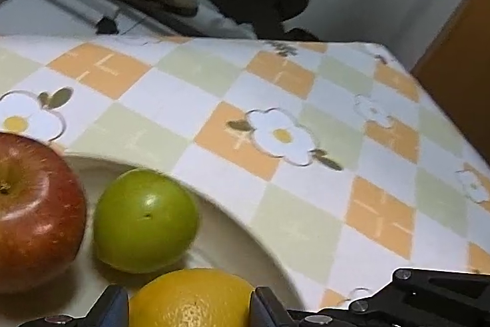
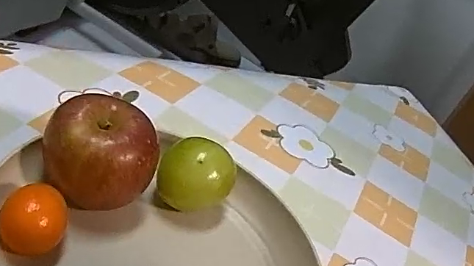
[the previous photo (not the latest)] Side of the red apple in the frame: left.
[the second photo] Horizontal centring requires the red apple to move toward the right.
